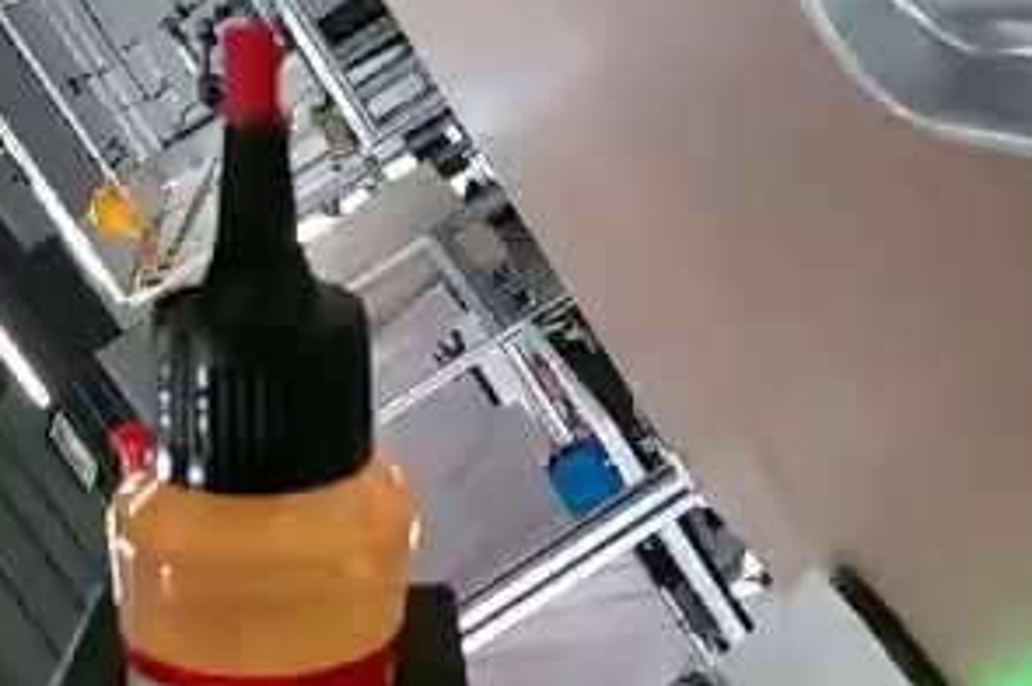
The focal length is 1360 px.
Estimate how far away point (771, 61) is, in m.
0.34
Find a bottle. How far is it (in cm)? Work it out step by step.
Location: (264, 533)
Endpoints: (113, 511), (414, 511)
Apparent size = 414 − 113 = 301 px
True size ≈ 2.8 cm
Depth = focal length × true size / apparent size = 1360 × 2.8 / 301 = 12.7 cm
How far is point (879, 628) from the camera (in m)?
0.69
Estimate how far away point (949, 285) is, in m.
0.32
